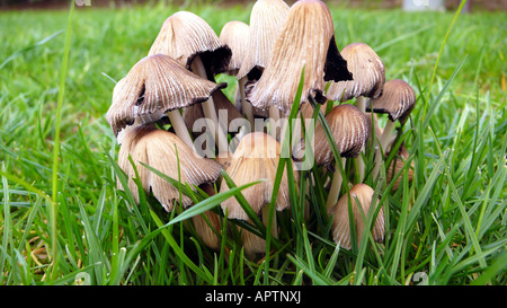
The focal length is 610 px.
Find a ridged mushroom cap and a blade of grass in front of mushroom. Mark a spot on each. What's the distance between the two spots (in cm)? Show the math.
Ridged mushroom cap: pixel (156, 91), depth: about 24.5 cm
Blade of grass in front of mushroom: pixel (282, 168), depth: about 24.0 cm
Gap in the image plane: about 5.9 cm
Depth gap = 24.5 - 24.0 = 0.5 cm
Distance = sqrt(gap in the image plane^2 + depth gap^2) = sqrt(5.9^2 + 0.5^2) = 5.9 cm
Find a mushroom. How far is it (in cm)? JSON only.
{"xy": [195, 54], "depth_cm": 26.3}
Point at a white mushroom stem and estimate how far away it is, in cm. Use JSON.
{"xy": [211, 110], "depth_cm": 28.3}
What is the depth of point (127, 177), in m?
0.273
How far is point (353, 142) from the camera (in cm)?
25.1
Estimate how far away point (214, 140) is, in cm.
29.3
